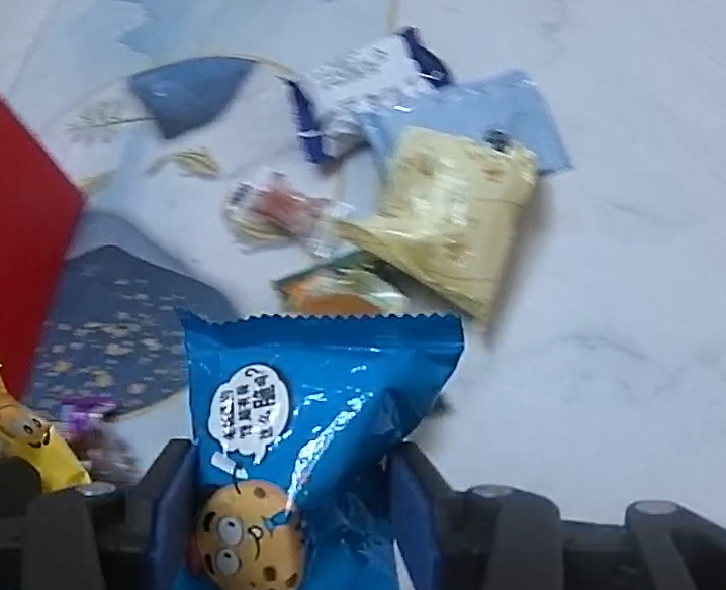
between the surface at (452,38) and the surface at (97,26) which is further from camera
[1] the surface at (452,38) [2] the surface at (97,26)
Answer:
[2]
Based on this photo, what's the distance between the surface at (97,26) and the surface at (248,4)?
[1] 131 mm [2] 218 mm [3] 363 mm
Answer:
[1]
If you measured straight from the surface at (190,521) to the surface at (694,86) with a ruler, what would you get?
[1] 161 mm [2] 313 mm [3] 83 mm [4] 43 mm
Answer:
[2]
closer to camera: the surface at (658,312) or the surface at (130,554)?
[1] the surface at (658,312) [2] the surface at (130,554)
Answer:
[2]
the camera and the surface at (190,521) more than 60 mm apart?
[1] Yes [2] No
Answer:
[1]
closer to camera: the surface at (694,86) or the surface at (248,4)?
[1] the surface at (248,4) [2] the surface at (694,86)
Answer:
[2]
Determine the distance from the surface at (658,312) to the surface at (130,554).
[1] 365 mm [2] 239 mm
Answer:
[2]
